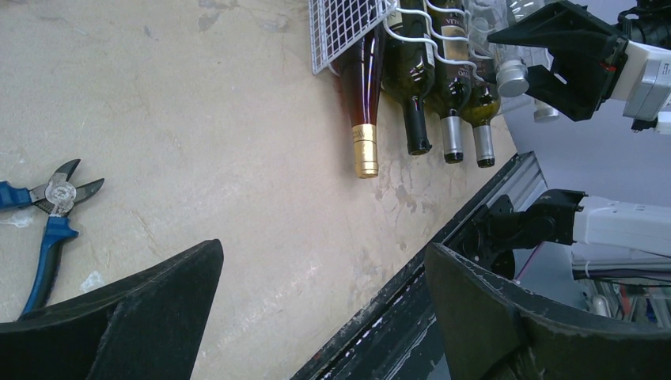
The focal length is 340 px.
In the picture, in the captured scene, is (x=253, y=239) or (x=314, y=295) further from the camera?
(x=314, y=295)

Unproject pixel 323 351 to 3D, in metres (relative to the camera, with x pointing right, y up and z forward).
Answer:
(-0.018, -0.177, 0.377)

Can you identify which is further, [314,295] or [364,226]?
[364,226]

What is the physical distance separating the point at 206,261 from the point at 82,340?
2.45 inches

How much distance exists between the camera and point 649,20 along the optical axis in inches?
13.80

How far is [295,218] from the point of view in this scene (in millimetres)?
387

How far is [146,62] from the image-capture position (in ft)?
1.051

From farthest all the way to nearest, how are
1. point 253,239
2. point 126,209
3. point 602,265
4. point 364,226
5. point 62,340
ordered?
point 602,265 > point 364,226 > point 253,239 > point 126,209 > point 62,340

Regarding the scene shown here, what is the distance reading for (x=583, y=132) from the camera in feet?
2.316

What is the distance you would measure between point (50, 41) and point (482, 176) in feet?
2.087

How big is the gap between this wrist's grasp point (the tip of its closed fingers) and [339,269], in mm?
271

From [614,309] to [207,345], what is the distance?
1.000 metres

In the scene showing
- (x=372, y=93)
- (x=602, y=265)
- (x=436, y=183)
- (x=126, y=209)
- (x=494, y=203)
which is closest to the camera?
(x=126, y=209)

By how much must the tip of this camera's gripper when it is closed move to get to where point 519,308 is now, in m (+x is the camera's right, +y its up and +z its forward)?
(0.048, -0.002, -0.072)

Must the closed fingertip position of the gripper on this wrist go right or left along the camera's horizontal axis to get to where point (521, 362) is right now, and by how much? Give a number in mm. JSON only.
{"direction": "right", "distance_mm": 45}

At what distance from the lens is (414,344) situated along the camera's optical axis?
45.2 cm

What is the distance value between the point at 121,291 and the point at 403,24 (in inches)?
16.98

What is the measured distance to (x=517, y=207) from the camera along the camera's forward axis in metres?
0.705

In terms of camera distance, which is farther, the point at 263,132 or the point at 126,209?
the point at 263,132

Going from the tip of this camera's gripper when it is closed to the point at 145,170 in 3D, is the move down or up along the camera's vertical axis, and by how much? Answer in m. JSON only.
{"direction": "up", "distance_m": 0.043}

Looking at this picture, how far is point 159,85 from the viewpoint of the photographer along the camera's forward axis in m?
0.324

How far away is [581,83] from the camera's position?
362 millimetres

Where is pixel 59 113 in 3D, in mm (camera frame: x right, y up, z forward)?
(-226, 63, 273)

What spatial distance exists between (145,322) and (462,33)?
1.654 feet

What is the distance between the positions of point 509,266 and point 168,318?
641 mm

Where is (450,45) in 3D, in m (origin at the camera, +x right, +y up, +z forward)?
(0.150, 0.197, 0.460)

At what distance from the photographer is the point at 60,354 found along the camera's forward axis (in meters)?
0.062
